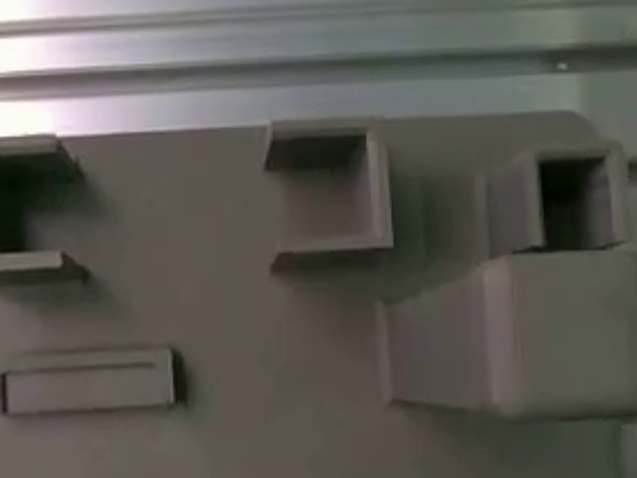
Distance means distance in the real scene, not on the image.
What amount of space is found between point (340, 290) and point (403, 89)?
72mm

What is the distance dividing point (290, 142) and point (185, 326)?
0.068 meters

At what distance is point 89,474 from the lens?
27.6cm

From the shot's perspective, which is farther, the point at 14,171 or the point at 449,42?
the point at 449,42

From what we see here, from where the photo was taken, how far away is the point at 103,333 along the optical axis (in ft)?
0.928

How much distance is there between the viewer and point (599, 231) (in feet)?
0.906

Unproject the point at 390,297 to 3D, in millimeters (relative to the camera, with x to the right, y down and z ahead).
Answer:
(23, 19, 295)

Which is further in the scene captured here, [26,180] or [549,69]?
[549,69]

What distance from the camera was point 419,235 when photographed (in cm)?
30.0

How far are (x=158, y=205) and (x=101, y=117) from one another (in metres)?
0.037

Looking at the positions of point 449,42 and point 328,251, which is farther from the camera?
point 449,42

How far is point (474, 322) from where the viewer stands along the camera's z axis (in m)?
0.167

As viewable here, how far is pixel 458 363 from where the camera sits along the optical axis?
0.603 feet

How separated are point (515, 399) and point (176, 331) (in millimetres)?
151

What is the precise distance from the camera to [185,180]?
0.961 ft

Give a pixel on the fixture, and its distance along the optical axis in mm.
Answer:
[267, 438], 284 mm

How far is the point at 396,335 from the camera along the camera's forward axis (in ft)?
0.913

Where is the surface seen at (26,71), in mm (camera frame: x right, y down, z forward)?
(-98, -56, 300)
